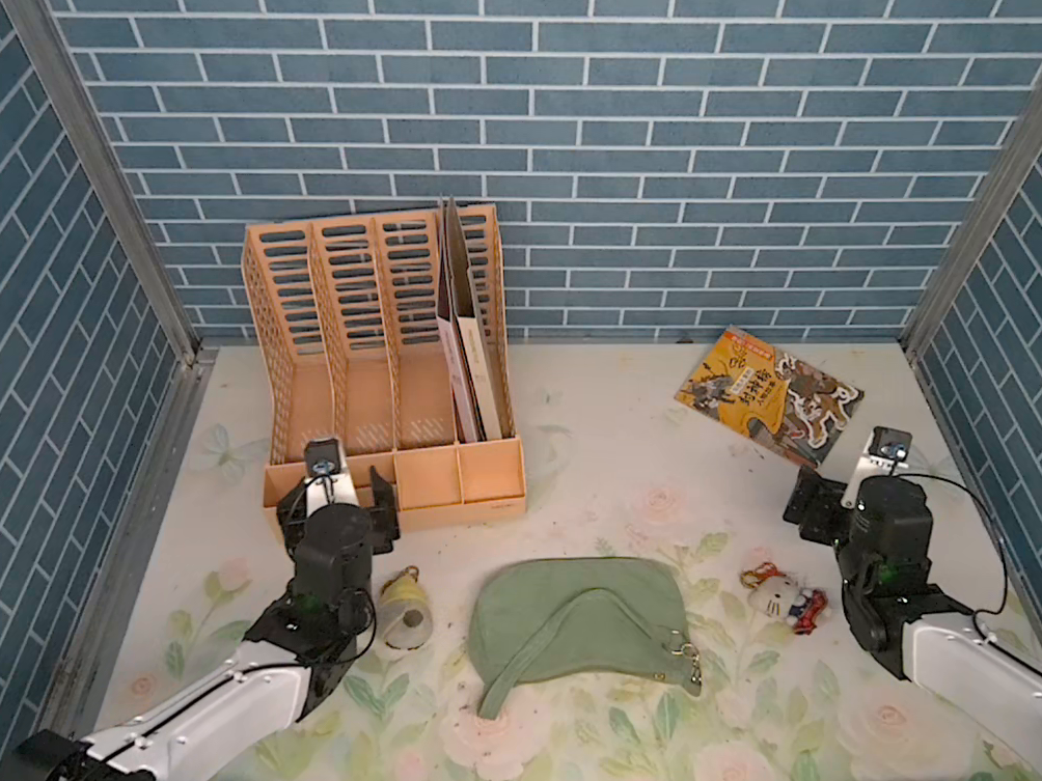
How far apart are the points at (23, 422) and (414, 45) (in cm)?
62.5
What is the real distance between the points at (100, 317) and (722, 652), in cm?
91.9
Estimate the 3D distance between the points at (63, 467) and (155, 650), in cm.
25.2
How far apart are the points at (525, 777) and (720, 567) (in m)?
0.356
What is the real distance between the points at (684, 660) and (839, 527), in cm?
23.7
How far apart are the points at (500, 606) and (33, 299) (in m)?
0.647
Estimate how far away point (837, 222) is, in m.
1.097
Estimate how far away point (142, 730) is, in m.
0.485
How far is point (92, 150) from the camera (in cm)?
97.3
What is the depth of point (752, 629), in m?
0.930
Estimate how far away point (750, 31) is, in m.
0.889
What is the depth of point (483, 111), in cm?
96.7
